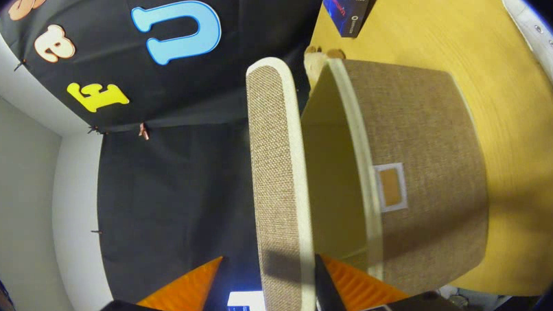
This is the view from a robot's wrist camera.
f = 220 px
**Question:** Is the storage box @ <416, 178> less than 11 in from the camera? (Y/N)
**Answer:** Y.

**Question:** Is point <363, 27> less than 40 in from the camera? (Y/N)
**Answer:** Y.

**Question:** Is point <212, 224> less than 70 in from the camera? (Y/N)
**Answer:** Y.

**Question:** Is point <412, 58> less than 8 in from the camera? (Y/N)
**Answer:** N.

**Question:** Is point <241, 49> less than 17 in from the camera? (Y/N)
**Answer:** N.

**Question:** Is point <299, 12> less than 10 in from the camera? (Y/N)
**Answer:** N.

